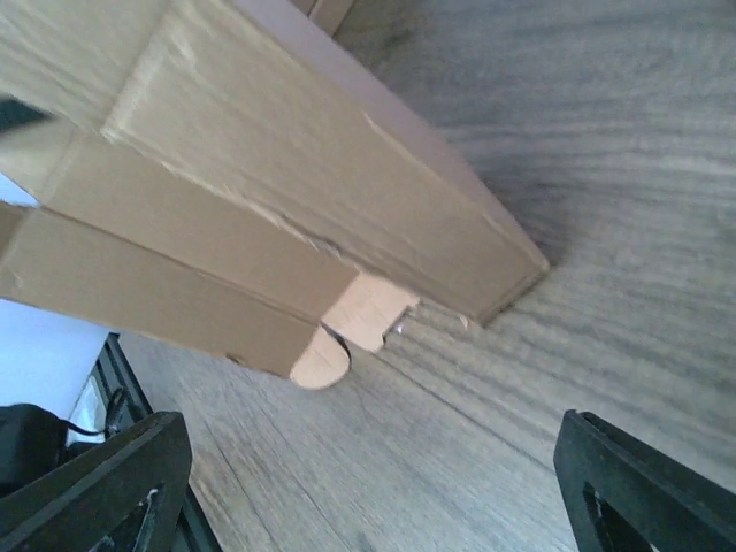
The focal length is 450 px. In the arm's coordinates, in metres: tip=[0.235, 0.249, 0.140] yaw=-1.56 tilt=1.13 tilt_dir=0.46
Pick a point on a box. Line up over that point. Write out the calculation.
Box: pixel (234, 94)
Where the gripper would land: (590, 480)
Offset right in the image ≈ -0.009 m
Offset up in the image ≈ 0.078 m
Image right, in the arm's axes = (cos(yaw), sin(yaw)) = (cos(-1.56), sin(-1.56)) = (0.011, -1.000)
Image up, in the arm's axes = (-sin(yaw), cos(yaw)) = (1.000, 0.011)
Move = offset right × image right + offset up × image up = -0.009 × (0.011, -1.000) + 0.078 × (1.000, 0.011) = (0.078, 0.010) m
Target = tip + move = (0.235, 0.249) + (0.078, 0.010) = (0.313, 0.259) m
Distance to move = √(0.078² + 0.010²) = 0.079 m
Lined up before moving (within 0.02 m)? 0.079 ≥ 0.02, so no
